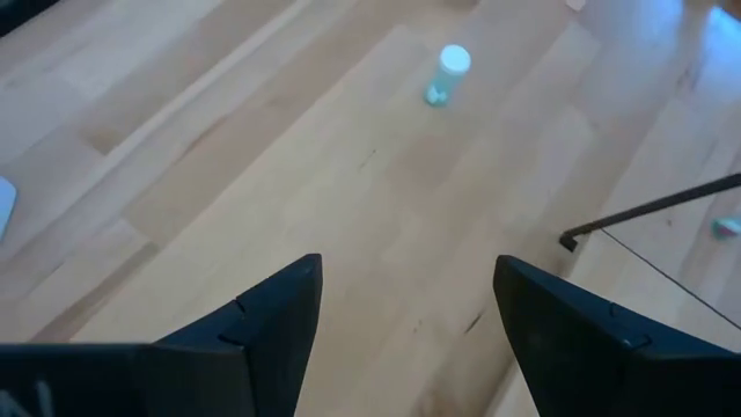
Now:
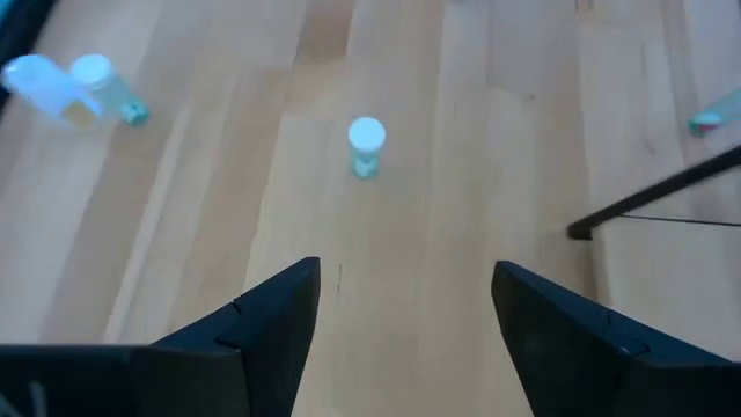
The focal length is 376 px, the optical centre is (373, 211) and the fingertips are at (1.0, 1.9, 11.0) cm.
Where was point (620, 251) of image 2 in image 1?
[586, 268]
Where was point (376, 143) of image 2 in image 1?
[458, 70]
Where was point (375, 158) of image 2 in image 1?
[447, 91]
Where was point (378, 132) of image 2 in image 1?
[464, 63]
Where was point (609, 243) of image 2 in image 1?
[580, 259]
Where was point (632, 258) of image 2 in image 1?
[594, 272]
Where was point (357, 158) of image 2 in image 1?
[433, 84]
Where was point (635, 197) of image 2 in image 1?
[625, 213]
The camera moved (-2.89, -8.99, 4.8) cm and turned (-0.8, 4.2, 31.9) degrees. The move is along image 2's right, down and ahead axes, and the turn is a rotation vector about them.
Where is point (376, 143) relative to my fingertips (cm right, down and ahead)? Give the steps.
Match in image 1: (458, 70)
Lens distortion: small
With the camera's turn undone = (458, 70) rotated by (0.8, -4.2, -31.9) degrees = (343, 49)
Disparity in y = 49 - 143 = -94 px
Pixels from centre = 49 - 211 = -162 px
Depth = (focal length × move down - pixels from centre × move ahead) / disparity = (376 × (-8.99) - (-162) × 4.8) / (-94) = (-3380.24 - (-777.6)) / (-94) = -2602.64 / (-94) = 27.7 cm
Right of the camera = (x - centre x) × depth / focal length = (376 - 373) × 27.7 / 376 = 0.2 cm
Down from the camera = (y - centre y) × depth / focal length = (143 - 211) × 27.7 / 376 = -5.0 cm
Offset = (right, down, depth) - fingertips = (0.2, -5.0, 27.7) - (1.0, 1.9, 11.0) = (-0.8, -6.9, 16.7) cm
Between the fingers? no
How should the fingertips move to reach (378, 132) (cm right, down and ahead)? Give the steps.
Match in image 1: (464, 63)
Lens distortion: small
With the camera's turn undone = (464, 63) rotated by (0.8, -4.2, -31.9) degrees = (344, 40)
Disparity in y = 40 - 132 = -92 px
Pixels from centre = 40 - 211 = -171 px
Depth = (focal length × move down - pixels from centre × move ahead) / disparity = (376 × (-8.99) - (-171) × 4.8) / (-92) = (-3380.24 - (-820.8)) / (-92) = -2559.44 / (-92) = 27.8 cm
Right of the camera = (x - centre x) × depth / focal length = (378 - 373) × 27.8 / 376 = 0.4 cm
Down from the camera = (y - centre y) × depth / focal length = (132 - 211) × 27.8 / 376 = -5.8 cm
Offset = (right, down, depth) - fingertips = (0.4, -5.8, 27.8) - (1.0, 1.9, 11.0) = (-0.6, -7.7, 16.8) cm
Between the fingers? no
